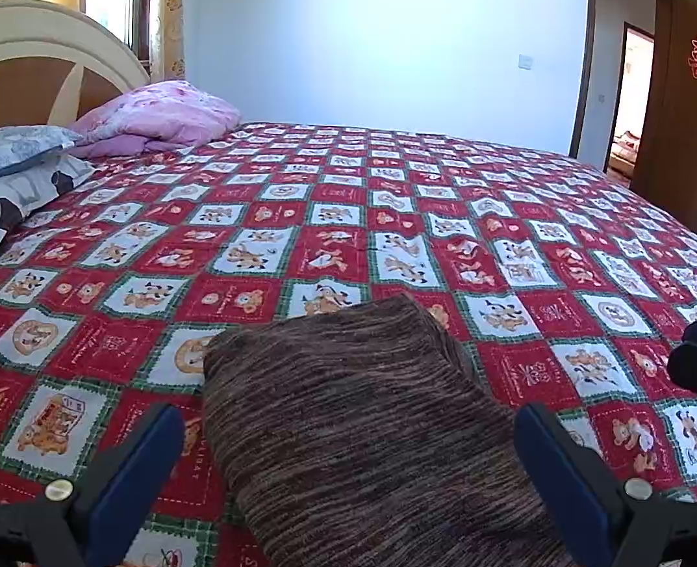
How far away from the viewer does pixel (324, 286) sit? Depth: 413 millimeters.
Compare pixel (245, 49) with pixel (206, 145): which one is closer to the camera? Going with pixel (206, 145).
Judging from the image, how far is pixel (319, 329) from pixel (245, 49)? 2332 millimeters
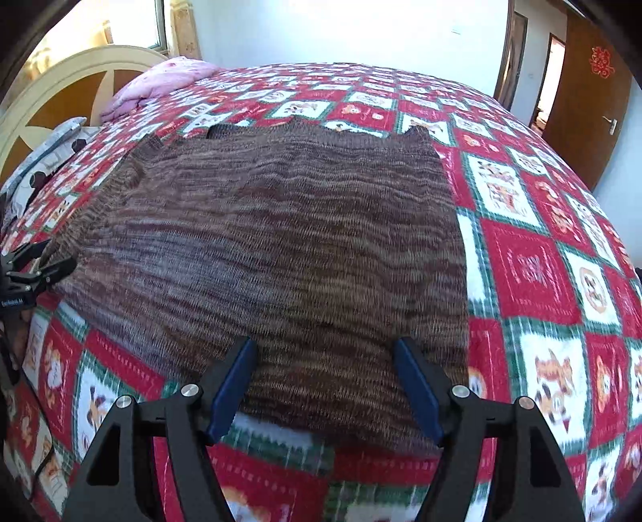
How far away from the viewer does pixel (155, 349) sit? Depth: 106 millimeters.
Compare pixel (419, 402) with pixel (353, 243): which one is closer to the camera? Going with pixel (419, 402).
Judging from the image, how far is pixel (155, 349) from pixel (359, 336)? 109 millimeters
